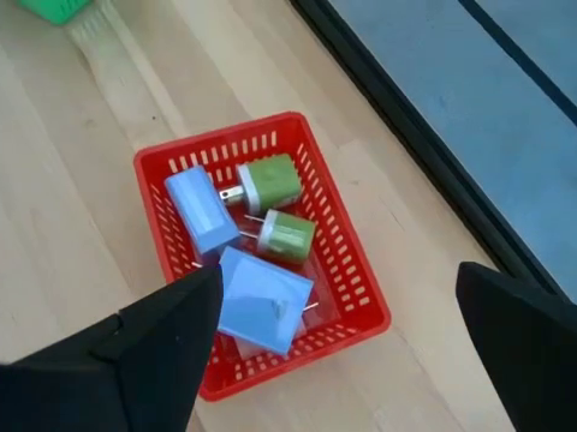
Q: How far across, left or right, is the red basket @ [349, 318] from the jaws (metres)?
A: right 0.016 m
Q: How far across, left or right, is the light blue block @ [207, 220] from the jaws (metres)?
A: left 0.074 m
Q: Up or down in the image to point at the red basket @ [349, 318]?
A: down
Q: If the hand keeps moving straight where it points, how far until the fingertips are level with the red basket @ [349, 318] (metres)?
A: 0.127 m
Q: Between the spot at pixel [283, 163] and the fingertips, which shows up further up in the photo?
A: the spot at pixel [283, 163]
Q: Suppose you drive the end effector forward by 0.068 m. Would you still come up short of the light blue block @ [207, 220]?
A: yes
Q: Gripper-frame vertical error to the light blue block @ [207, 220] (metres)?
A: down 0.032 m
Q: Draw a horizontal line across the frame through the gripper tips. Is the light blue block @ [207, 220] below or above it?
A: above
